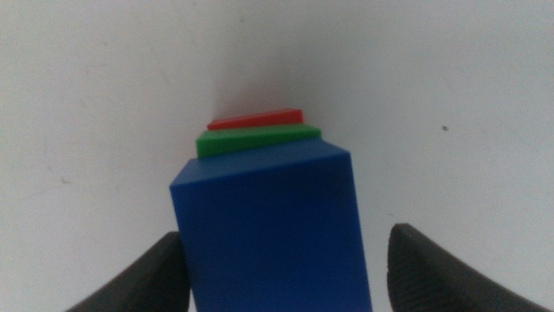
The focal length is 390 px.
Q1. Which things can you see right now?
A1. I can see a blue block-like object, a green piece, a red piece, a pale surface with small dark specks, and my two dark gripper fingers.

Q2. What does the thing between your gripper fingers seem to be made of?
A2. It looks like smooth, solid-coloured plastic, though painted wood is possible too.

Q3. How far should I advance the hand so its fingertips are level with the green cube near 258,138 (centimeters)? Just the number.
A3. 6.9

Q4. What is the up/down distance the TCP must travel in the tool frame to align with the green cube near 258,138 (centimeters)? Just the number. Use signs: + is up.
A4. +1.3

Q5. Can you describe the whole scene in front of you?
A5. I'm looking at a pale, plain surface with a few dark specks on it. A large blue block-like object sits between my two dark, blurry gripper fingers, with a green piece and a red piece showing just beyond it. Nothing else stands out around them.

